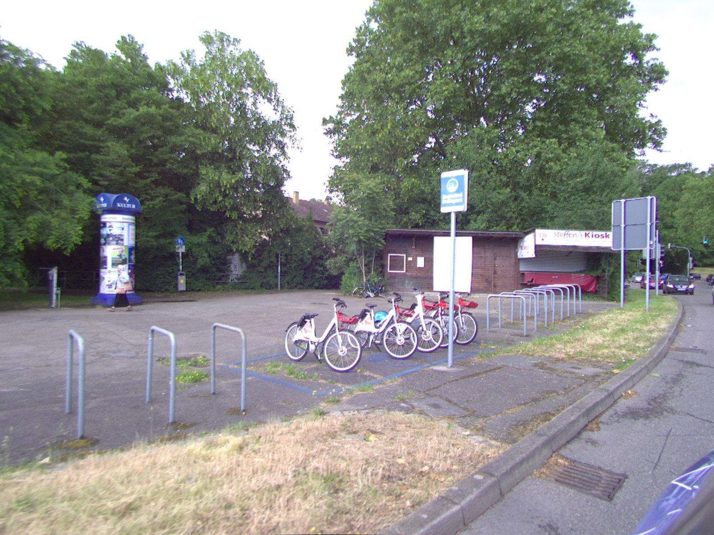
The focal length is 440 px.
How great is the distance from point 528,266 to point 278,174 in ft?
44.7

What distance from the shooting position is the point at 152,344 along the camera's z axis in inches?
350

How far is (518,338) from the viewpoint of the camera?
973cm

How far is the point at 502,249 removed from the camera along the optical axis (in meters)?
20.6

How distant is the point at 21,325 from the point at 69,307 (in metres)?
5.31

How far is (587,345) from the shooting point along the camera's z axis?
8.35 m

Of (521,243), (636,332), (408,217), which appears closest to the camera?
(636,332)

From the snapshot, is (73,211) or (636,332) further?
(73,211)

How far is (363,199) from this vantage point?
18171 mm

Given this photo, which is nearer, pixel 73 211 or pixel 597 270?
pixel 73 211

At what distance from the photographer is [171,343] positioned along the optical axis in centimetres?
907

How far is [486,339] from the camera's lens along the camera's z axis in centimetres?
977

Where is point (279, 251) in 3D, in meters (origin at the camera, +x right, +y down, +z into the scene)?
(-4.74, -0.92, 26.59)

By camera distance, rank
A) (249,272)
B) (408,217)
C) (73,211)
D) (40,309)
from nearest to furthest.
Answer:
(40,309), (73,211), (408,217), (249,272)

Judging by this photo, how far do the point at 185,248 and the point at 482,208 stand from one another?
14354 mm

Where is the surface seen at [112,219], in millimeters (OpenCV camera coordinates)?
(-9089, -1709, 15916)

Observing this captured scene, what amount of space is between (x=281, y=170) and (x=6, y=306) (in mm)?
14079

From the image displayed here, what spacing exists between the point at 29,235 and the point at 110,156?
4869mm

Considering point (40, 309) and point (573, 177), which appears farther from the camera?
point (573, 177)

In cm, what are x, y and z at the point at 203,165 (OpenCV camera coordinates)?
(-708, -451, 1990)

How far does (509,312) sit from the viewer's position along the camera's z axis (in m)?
14.0

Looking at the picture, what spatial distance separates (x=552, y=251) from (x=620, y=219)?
15.8 feet

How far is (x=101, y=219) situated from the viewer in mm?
15996
